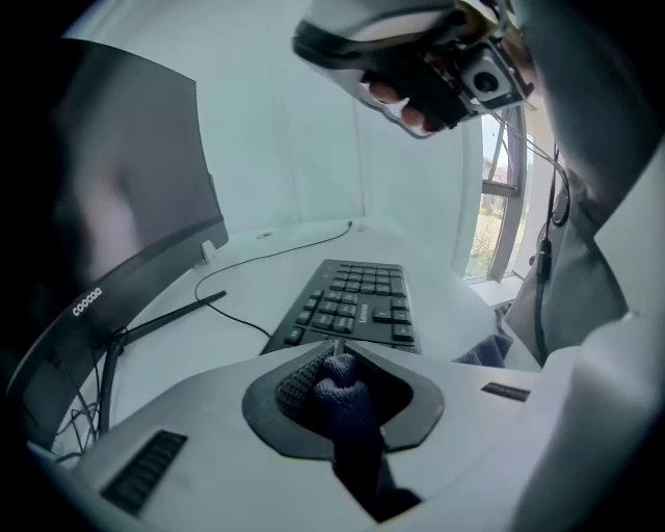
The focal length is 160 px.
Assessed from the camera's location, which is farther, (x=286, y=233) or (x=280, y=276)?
(x=286, y=233)

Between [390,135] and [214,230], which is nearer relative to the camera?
[214,230]

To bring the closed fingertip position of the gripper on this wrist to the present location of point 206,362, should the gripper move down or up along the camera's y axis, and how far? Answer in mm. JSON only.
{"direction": "down", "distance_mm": 54}

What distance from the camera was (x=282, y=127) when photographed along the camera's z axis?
495mm

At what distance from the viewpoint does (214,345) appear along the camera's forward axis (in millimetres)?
148

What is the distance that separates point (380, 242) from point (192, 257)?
0.490 meters

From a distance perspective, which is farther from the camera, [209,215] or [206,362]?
[209,215]

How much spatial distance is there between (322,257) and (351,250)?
0.225ft

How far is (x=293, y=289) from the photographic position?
0.243 metres

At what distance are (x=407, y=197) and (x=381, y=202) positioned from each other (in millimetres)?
118

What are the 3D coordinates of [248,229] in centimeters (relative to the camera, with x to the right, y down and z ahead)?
(-40.9, -17.2, 68.5)

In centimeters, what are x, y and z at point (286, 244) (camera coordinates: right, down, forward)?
(-13.8, -5.8, 43.5)

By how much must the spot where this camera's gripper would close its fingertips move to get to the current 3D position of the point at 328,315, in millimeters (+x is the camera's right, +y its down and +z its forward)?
(-14, -2, 45)

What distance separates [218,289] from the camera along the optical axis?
0.257 meters

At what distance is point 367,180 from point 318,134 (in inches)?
10.66

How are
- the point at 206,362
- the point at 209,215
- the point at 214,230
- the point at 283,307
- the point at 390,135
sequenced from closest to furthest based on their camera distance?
the point at 206,362 → the point at 283,307 → the point at 209,215 → the point at 214,230 → the point at 390,135

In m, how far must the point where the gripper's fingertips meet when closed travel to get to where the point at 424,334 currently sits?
0.097

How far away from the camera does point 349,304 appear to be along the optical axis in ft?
0.549

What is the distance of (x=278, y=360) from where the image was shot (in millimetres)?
75

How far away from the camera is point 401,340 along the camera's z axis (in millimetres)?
124

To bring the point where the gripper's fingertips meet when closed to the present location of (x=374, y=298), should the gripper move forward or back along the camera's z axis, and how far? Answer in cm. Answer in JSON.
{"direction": "forward", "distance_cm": 6.8}

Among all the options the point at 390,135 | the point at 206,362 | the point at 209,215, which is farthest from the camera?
the point at 390,135

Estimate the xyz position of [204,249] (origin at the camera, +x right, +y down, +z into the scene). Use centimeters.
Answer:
(-36.4, -4.2, 36.3)

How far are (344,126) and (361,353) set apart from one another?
2.381ft

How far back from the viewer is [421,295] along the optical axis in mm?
198

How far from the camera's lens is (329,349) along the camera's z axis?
9.8cm

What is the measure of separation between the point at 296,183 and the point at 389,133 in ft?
1.415
